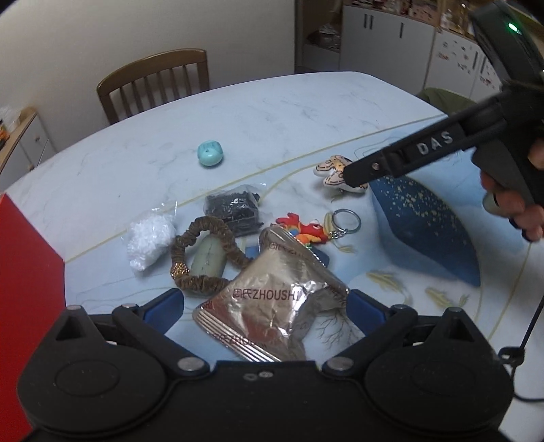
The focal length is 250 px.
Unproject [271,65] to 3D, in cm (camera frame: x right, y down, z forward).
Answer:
(2.2, -85.4, 110.3)

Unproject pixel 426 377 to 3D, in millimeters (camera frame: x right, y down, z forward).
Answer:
(39, 36, 45)

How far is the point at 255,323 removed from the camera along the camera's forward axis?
0.147 meters

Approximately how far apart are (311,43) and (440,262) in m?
3.046

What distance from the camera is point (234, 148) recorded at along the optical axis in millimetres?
313

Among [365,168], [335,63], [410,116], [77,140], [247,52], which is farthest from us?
[335,63]

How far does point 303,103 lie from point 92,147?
1.260 ft

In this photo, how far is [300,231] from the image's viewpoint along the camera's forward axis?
21.3 cm

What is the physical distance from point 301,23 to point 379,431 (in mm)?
3266

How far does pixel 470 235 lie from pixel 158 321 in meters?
0.306

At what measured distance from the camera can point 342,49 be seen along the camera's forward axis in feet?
6.540

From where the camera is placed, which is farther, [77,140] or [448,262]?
[77,140]

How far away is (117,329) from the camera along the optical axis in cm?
7.7

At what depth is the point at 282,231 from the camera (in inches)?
7.12

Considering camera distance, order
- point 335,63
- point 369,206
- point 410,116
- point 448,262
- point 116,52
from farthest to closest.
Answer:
point 335,63 → point 116,52 → point 410,116 → point 369,206 → point 448,262

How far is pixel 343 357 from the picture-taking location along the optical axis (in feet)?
0.200

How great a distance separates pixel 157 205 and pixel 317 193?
0.170m

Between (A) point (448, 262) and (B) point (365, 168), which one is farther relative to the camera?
(A) point (448, 262)

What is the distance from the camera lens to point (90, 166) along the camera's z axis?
317 mm

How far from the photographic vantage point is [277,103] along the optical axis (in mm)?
402

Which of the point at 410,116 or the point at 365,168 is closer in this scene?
the point at 365,168

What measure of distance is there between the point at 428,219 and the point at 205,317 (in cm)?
24.0

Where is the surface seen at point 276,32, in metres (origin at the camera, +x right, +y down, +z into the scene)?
(0.048, -0.988, 0.966)
